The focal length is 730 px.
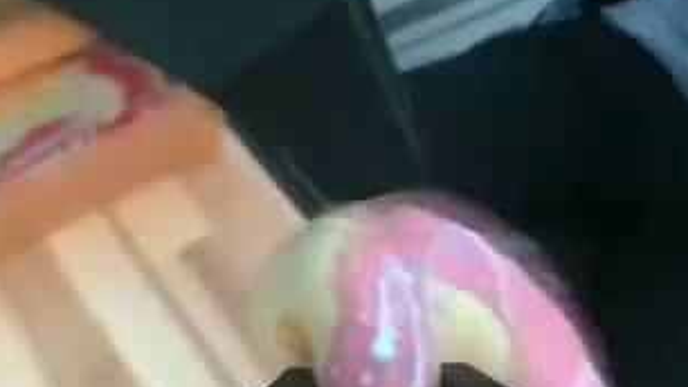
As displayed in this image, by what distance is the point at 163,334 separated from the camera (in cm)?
40.9

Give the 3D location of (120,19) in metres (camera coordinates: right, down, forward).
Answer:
(-0.036, -0.028, 0.119)

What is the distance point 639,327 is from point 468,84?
1.014 ft

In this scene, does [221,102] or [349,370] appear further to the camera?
[221,102]

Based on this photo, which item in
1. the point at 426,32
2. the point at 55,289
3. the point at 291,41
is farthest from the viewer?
the point at 426,32

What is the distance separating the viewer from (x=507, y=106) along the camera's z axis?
0.800m

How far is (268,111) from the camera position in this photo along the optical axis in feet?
0.415

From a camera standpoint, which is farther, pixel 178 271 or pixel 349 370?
pixel 178 271

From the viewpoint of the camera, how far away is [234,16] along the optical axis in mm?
119

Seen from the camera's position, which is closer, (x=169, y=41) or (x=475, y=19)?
(x=169, y=41)

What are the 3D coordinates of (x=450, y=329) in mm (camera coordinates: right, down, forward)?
(16, 20, 106)

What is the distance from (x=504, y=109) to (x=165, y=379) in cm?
52.3

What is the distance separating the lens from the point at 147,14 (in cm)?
11.9

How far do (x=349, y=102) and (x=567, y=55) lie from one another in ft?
2.498

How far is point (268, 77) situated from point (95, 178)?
32.9 cm

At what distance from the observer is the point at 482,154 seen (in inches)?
30.80

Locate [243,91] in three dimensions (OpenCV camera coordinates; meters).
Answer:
(-0.017, -0.017, 0.124)

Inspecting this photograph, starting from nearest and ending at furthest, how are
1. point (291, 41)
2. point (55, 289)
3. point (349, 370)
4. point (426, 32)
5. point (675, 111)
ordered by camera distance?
point (349, 370)
point (291, 41)
point (55, 289)
point (675, 111)
point (426, 32)

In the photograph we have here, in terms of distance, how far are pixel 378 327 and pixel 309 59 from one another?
4.7cm

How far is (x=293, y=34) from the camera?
11.9cm

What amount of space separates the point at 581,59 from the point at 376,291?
78.7cm

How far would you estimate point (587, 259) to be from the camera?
2.558ft

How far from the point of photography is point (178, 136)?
1.476 ft
